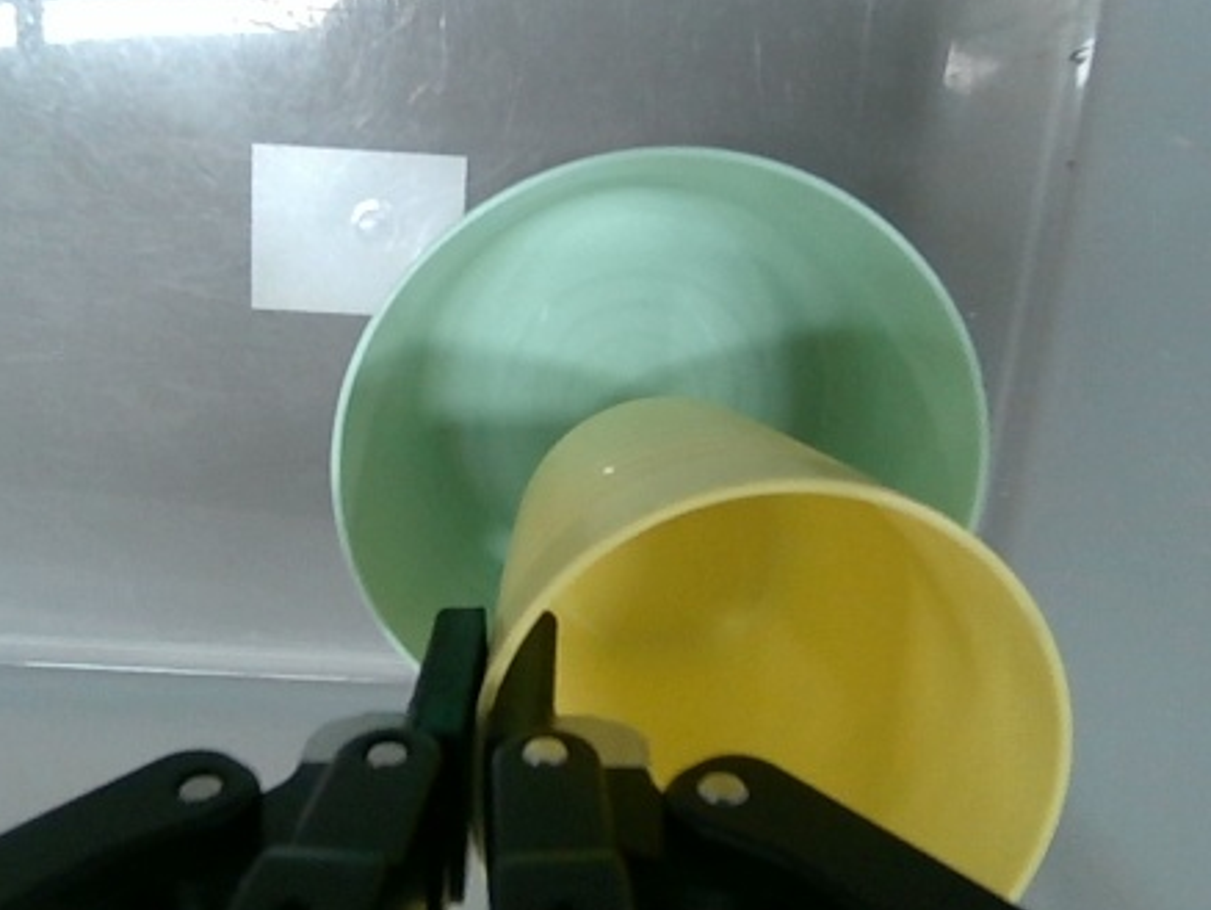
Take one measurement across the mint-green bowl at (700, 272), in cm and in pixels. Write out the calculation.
Actual size: about 11.9 cm
Edges: (332, 448), (948, 303)
Size in the image = sqrt((948 - 332)^2 + (448 - 303)^2) = 633 px
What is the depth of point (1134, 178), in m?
0.217
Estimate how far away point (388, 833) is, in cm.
10.2
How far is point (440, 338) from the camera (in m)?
0.229
